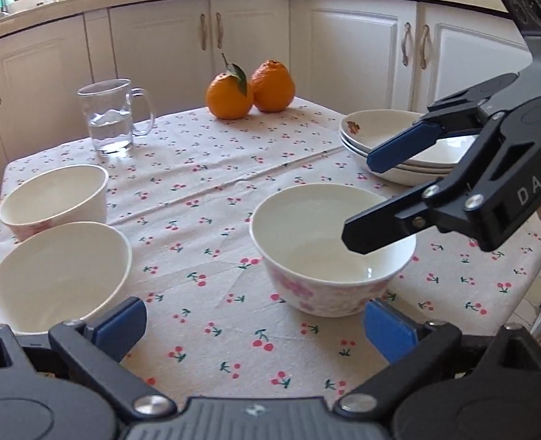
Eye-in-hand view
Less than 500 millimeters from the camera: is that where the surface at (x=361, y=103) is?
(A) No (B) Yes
A
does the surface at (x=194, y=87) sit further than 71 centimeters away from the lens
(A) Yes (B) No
A
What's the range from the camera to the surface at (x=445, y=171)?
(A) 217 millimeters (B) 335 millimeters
B
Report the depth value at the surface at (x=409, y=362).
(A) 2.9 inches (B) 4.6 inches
A
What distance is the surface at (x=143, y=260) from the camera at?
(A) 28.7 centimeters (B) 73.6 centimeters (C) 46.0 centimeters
A
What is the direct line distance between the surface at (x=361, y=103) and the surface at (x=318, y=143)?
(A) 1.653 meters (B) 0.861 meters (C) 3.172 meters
B
